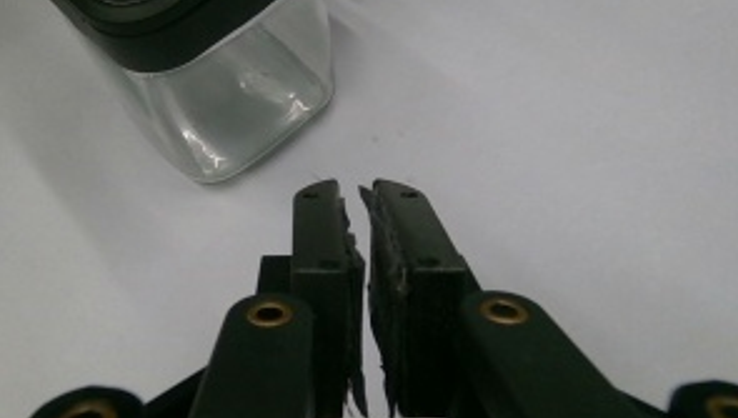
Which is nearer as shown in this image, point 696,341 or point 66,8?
point 66,8

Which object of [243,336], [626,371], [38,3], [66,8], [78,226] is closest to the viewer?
[243,336]

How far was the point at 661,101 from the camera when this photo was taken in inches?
8.52

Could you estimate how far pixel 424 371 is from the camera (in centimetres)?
7.4

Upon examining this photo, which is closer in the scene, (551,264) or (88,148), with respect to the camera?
(551,264)

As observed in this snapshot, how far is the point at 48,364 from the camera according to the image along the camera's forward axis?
0.171 meters

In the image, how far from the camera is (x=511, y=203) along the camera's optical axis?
197 mm

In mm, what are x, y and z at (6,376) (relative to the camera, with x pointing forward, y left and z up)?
(168, 119, -55)

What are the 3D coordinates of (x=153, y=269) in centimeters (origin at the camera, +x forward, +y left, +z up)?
(18.6, 7.6, -2.1)

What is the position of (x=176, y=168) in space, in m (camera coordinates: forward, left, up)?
(0.203, 0.074, 0.015)

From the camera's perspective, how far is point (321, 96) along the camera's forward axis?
0.693 feet

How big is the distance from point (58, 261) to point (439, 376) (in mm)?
166

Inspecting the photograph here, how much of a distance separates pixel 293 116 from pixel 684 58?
0.510 feet

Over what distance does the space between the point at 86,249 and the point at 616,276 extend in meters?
0.182

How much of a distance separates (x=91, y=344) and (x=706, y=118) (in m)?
0.233

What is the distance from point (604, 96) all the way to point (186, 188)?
0.538 ft

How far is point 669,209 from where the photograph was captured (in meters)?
0.196

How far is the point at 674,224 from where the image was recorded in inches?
7.60

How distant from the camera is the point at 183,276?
0.185 metres

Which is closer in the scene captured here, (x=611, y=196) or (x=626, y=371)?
(x=626, y=371)

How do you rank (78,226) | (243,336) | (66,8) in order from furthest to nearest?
(78,226)
(66,8)
(243,336)

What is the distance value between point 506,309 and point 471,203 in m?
0.130

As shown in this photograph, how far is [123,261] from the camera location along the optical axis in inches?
7.37
